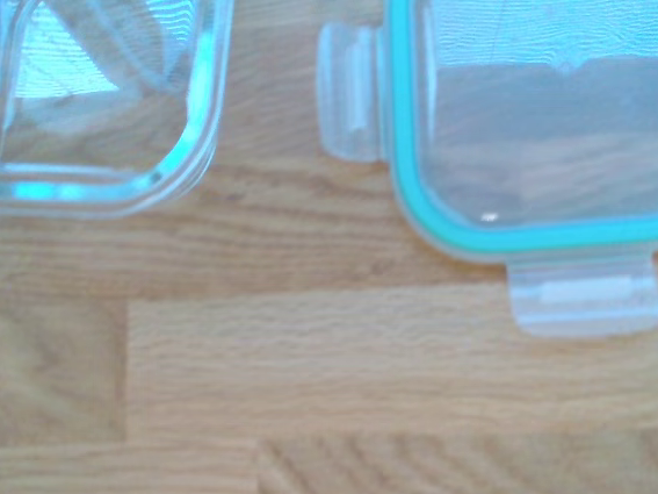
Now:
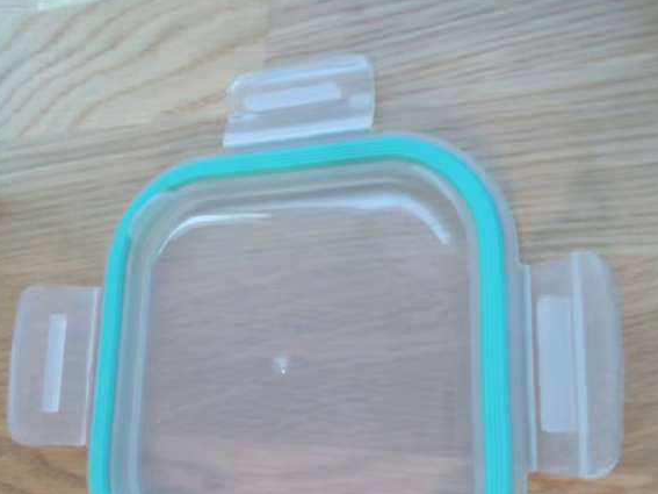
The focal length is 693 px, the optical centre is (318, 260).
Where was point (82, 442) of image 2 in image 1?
[382, 155]
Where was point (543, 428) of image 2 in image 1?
out of view
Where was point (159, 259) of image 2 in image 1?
[422, 8]
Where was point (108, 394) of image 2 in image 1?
[404, 113]
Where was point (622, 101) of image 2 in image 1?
out of view
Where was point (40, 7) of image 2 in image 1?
out of view
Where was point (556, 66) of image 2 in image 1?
out of view
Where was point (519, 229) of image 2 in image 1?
out of view
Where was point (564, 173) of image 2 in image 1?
out of view
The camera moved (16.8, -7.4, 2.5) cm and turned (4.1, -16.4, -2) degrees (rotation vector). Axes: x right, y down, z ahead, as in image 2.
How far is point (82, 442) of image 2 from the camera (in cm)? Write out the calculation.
Same point in image 1: (382, 155)
Lens distortion: small
Corrected for the turn = (382, 155) rotated by (-4.1, 16.4, 2) degrees = (595, 206)
Disparity in x = 595 - 82 = 513 px
Pixels from centre = 595 - 318 = 277 px
Depth = (focal length * move right - pixels from centre * move ahead) / disparity = (693 * 16.8 - 277 * 2.5) / 513 = (11642.4 - 692.5) / 513 = 10949.9 / 513 = 21.3 cm
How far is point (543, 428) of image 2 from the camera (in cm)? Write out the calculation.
Same point in image 1: out of view, so can't triangulate
Estimated depth ~ 16.3 cm
